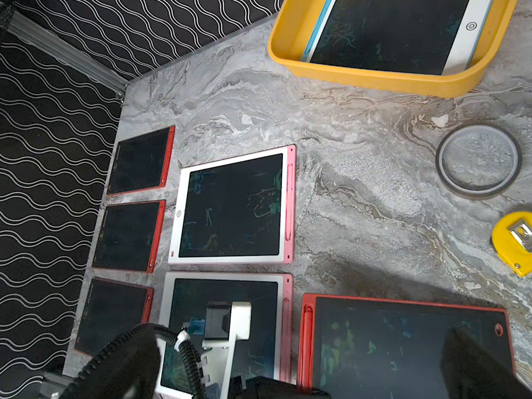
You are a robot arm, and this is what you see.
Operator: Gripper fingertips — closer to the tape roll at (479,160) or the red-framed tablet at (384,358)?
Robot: The red-framed tablet.
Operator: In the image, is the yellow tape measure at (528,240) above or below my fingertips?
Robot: Above.
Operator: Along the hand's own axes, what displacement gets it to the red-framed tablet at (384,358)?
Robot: 81 millimeters to the right, 191 millimeters down, 126 millimeters forward.
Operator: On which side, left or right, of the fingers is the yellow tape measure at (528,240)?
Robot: Right.
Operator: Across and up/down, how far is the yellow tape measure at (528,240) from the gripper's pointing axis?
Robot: 239 millimeters to the right, 100 millimeters down.
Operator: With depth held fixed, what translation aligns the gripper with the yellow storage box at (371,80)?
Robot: 93 millimeters to the right, 28 millimeters up.
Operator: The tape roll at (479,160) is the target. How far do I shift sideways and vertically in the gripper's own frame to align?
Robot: 226 millimeters to the right, 53 millimeters down.
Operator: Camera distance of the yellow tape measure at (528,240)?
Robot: 307 millimeters.
